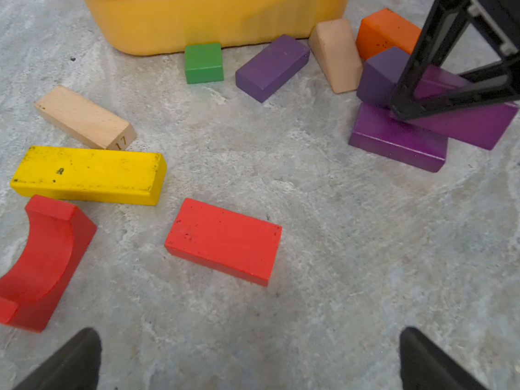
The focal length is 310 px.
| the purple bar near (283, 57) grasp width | 3cm |
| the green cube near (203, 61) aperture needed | 3cm |
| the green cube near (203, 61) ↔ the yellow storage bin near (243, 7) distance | 5cm |
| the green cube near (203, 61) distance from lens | 25cm |
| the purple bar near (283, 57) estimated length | 6cm |
